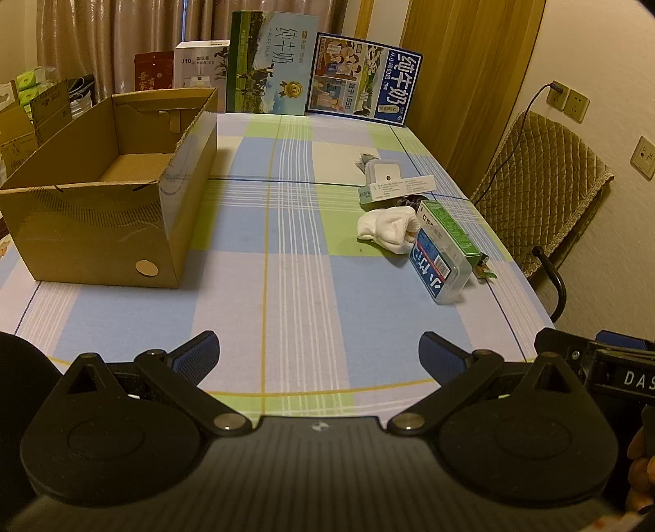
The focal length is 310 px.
Prompt: Please verify whether the lens is less than 19 cm from the long white box near x=397, y=189.
Response: No.

Prompt: Please verify whether the lens is less than 10 cm from the open cardboard box near x=111, y=192.
Response: No.

Prompt: Please verify whether the lens is less than 50 cm from the green carton near x=448, y=227.
Response: Yes.

Prompt: Please verify whether the lens is less than 60 cm from the white cloth near x=389, y=229.
Response: Yes.

Prompt: Please verify whether the lens is less than 100 cm from point x=170, y=77.
Response: Yes.

Prompt: Please verify whether the lens is less than 50 cm from point x=88, y=310.
Response: Yes.

Prompt: How far from the camera would you say point x=565, y=132 is?
Response: It's 63.1 cm away.

Prompt: Let me know how far beyond point x=204, y=307 point x=483, y=24 sits along the viewing direction.
Response: The gap is 35.4 cm.

